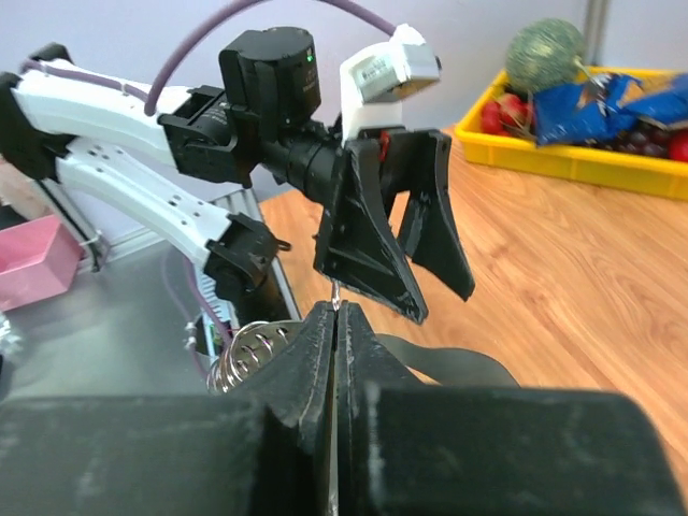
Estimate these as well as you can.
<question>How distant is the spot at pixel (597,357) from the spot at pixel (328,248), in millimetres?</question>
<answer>Approx. 352 mm.</answer>
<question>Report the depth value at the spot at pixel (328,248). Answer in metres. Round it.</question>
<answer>Approx. 0.32 m.</answer>
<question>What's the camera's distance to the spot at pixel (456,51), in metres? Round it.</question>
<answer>Approx. 0.83 m.</answer>
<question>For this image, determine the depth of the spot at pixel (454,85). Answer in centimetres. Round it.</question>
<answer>Approx. 87 cm.</answer>
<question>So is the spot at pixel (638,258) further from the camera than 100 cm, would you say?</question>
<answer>No.</answer>
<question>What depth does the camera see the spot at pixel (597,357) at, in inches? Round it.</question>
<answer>Approx. 20 in.</answer>
